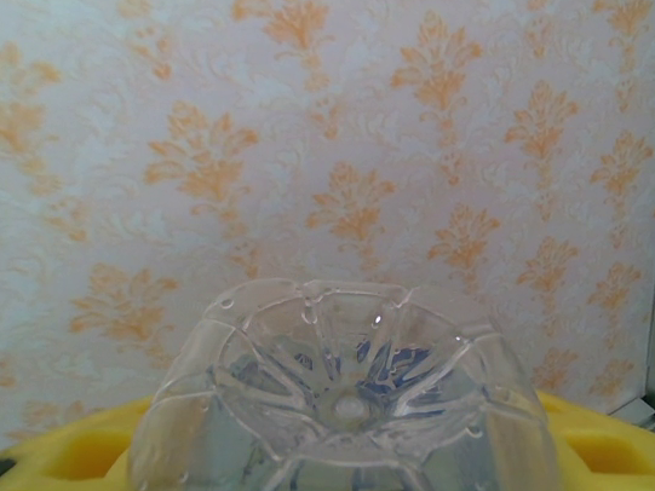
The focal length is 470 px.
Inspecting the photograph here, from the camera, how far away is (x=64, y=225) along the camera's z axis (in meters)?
0.24

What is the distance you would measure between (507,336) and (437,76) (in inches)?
9.17

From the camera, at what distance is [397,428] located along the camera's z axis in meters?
0.07

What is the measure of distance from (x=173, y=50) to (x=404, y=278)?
20.2 centimetres

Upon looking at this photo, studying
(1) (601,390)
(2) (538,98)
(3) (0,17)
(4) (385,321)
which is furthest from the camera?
(1) (601,390)

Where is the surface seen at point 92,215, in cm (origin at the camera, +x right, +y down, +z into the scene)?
(-11.8, -1.5, 24.2)

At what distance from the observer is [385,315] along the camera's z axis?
9.2cm

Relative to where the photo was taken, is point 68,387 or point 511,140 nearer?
point 68,387

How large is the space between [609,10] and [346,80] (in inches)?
7.27

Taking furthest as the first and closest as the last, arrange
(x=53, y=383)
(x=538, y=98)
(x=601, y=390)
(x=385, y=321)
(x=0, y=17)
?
(x=601, y=390)
(x=538, y=98)
(x=53, y=383)
(x=0, y=17)
(x=385, y=321)

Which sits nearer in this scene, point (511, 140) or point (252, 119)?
point (252, 119)

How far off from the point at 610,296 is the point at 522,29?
0.884 ft

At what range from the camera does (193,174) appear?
250mm

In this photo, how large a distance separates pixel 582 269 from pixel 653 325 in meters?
0.14

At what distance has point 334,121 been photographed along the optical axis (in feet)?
0.86

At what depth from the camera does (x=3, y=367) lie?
0.26 m

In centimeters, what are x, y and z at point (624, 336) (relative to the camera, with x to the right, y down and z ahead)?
(29.4, 9.1, 45.5)

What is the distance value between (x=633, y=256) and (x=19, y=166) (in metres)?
0.46

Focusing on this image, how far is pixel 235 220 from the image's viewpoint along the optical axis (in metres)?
0.27

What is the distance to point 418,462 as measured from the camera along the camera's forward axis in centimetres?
6.6

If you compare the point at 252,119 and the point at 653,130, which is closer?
the point at 252,119

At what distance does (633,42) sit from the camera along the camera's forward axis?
30.6 centimetres

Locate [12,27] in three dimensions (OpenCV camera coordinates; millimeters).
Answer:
(-131, -91, 199)
